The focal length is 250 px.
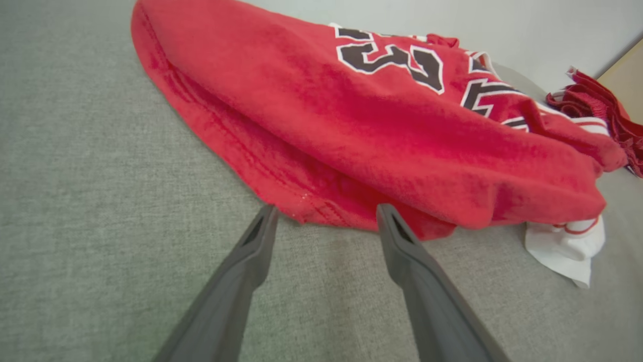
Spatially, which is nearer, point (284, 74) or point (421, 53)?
point (284, 74)

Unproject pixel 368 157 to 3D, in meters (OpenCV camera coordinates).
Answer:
(0.026, -0.008, 0.126)

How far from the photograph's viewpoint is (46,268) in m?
0.09

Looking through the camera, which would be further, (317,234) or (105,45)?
(105,45)

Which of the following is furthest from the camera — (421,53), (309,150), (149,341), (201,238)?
(421,53)

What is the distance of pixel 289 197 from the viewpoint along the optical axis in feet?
0.41

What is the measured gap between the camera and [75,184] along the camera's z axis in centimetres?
10.5

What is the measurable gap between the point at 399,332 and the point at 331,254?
0.05 m

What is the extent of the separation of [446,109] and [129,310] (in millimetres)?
164

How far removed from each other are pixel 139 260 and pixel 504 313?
0.19 meters

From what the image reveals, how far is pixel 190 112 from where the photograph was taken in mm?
142

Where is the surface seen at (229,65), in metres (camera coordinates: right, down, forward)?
(-0.049, -0.061, 0.139)

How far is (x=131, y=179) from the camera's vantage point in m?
0.11

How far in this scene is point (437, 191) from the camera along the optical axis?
0.392ft

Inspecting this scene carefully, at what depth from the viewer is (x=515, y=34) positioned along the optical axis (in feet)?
2.32

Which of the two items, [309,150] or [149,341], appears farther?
[309,150]

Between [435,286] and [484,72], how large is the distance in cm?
16.0

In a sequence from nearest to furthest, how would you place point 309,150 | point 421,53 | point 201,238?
point 201,238
point 309,150
point 421,53

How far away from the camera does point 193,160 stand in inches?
5.05

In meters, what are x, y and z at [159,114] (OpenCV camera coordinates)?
(-0.090, -0.034, 0.141)

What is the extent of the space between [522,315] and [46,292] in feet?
0.75

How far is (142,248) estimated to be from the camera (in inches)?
3.91

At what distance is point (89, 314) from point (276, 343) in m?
0.07
